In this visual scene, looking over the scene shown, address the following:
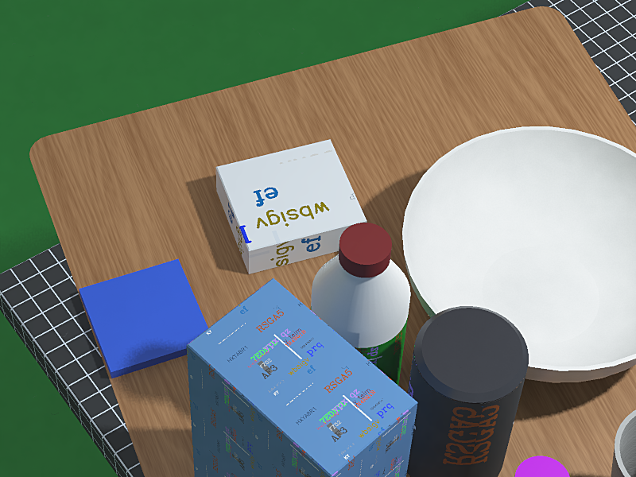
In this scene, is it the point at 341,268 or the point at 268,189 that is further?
the point at 268,189

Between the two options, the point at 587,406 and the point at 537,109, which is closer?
the point at 587,406

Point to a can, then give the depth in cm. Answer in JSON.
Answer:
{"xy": [465, 392], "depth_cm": 90.6}

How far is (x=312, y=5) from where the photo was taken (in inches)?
97.85

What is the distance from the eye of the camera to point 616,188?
3.637 ft

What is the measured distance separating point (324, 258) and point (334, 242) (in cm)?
1.5

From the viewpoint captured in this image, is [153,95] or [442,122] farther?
[153,95]

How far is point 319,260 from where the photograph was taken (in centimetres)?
110.8

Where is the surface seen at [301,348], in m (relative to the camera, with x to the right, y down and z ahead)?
(-0.009, 0.059, 0.865)

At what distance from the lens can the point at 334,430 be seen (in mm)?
836

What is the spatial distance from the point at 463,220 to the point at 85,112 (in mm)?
1318

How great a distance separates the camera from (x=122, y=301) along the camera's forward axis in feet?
3.52

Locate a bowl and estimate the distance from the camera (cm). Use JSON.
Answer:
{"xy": [534, 244], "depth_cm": 111.7}

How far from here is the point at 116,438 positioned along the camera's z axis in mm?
1021

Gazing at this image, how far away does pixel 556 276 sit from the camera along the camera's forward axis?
1.10m

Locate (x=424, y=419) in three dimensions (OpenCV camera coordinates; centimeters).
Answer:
(6.2, 10.6, 94.3)

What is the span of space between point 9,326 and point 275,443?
1.32 m

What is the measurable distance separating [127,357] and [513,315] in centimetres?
25.8

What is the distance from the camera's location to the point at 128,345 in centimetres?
105.3
